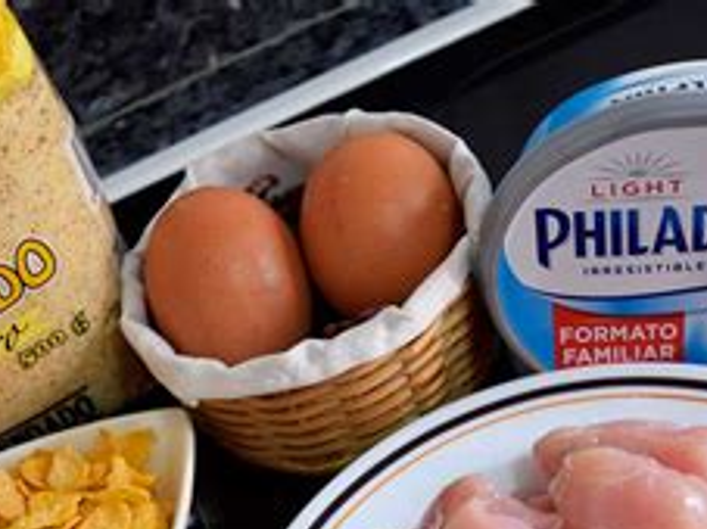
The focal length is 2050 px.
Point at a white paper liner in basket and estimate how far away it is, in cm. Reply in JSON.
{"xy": [359, 337], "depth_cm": 54.1}
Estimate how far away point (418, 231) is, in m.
0.562
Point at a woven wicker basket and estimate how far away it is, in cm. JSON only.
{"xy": [356, 399], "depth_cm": 56.1}
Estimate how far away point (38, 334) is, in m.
0.578
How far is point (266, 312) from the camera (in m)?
0.559
